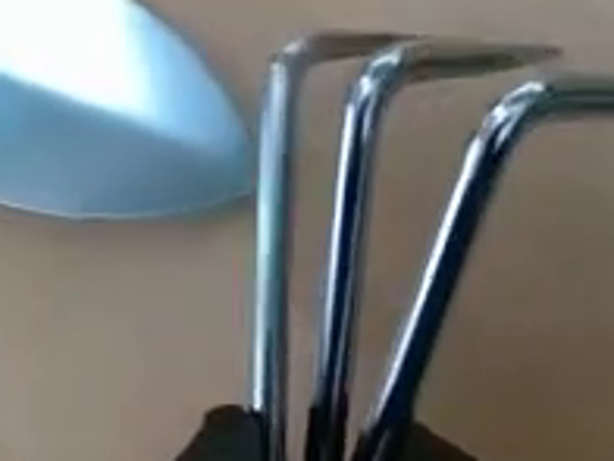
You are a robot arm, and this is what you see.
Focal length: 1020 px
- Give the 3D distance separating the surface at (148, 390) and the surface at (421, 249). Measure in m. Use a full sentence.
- Measured point to point, the surface at (148, 390) and the surface at (421, 249) are 0.039 metres apart.
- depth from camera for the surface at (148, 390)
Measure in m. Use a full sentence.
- Seen from the camera, the surface at (148, 390) lies at a depth of 0.128 metres.
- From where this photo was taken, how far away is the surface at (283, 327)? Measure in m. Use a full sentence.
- The camera sees the surface at (283, 327) at a depth of 0.112 metres.
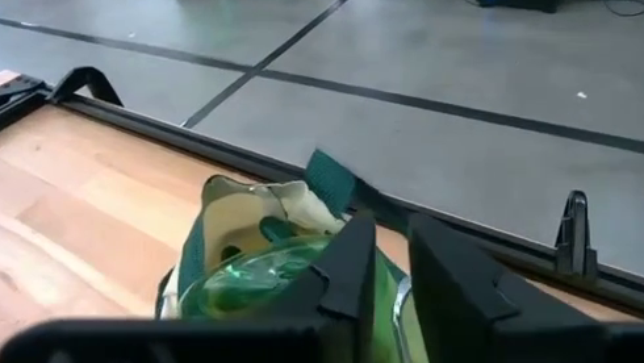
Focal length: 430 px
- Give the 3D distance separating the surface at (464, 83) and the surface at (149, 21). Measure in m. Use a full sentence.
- Measured point to point, the surface at (464, 83) and the surface at (149, 21) are 2.346 metres apart.
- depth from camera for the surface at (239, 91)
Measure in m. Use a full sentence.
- Seen from the camera, the surface at (239, 91) lies at a depth of 2.227 metres.
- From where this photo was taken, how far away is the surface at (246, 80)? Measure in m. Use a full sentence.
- The camera sees the surface at (246, 80) at a depth of 2.295 metres.
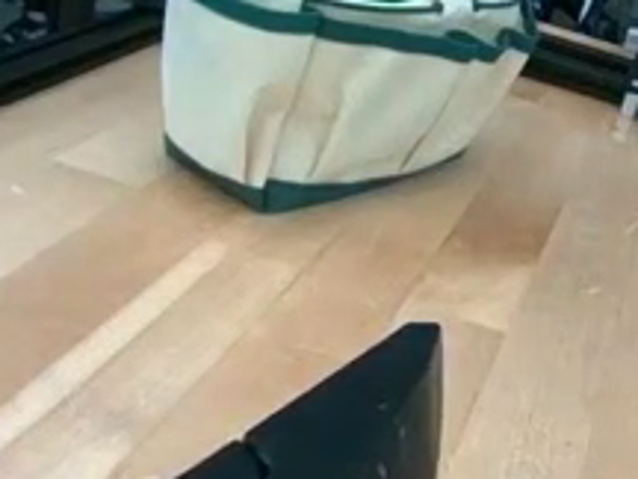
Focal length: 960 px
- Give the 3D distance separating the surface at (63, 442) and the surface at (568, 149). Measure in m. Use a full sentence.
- Measured point to point, the surface at (63, 442) and the surface at (568, 149) are 0.405 metres apart.
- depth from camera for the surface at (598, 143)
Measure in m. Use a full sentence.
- Seen from the camera, the surface at (598, 143) lies at a depth of 0.645 metres.
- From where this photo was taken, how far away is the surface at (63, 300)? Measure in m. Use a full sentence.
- The camera sees the surface at (63, 300) at a depth of 0.396 metres.
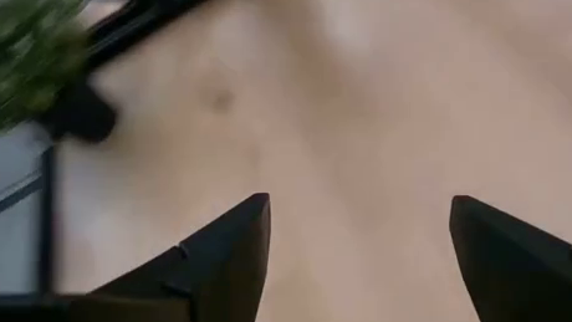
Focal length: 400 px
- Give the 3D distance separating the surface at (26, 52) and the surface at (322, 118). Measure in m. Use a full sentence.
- Measured point to point, the surface at (26, 52) and the surface at (322, 118) are 0.269 metres apart.
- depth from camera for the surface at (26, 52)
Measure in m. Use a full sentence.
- Seen from the camera, the surface at (26, 52) lies at a depth of 0.375 metres.
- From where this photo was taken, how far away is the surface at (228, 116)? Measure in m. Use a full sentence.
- The camera sees the surface at (228, 116) at a depth of 0.441 metres.
